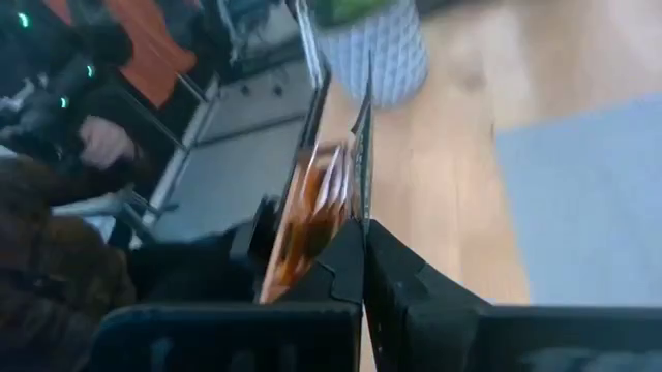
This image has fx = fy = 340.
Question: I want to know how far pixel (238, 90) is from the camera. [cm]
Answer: 280cm.

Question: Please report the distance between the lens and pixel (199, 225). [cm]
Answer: 194cm.

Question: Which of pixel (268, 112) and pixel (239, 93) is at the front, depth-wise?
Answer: Pixel (268, 112).

